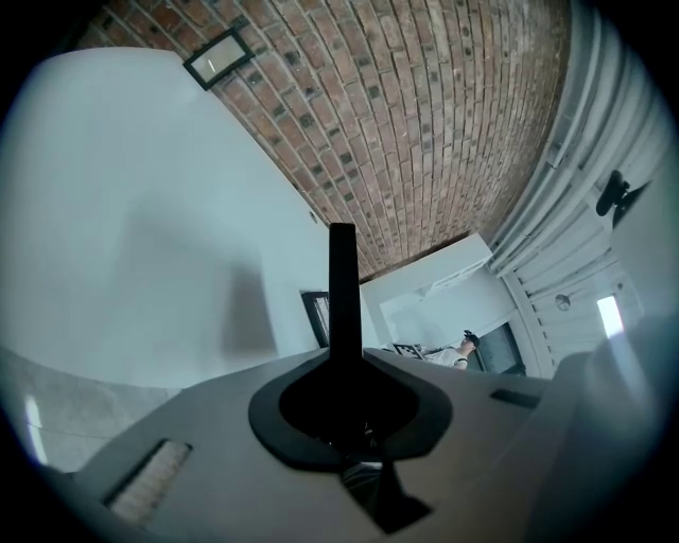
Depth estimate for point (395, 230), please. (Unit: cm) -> 103.8
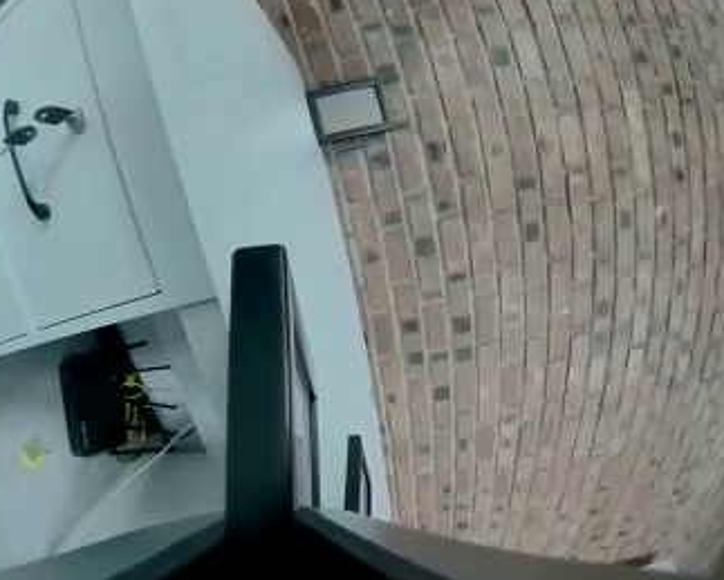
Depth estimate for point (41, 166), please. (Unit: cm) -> 19.3
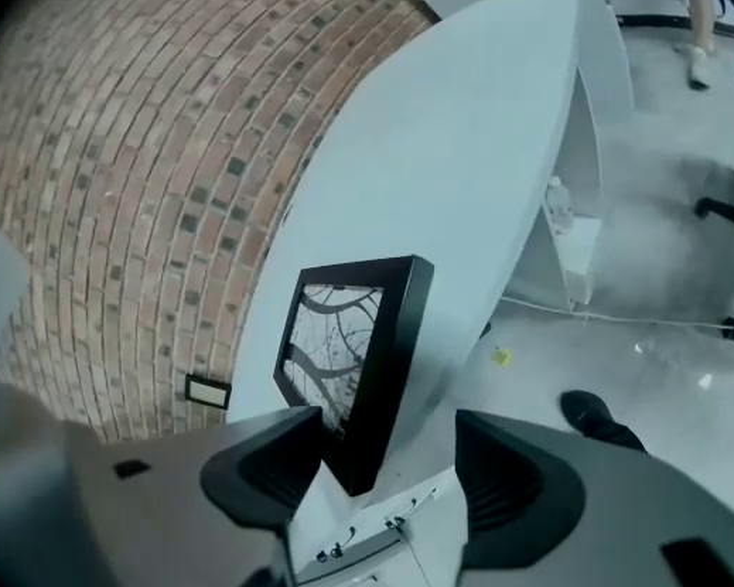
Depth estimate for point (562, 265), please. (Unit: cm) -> 28.5
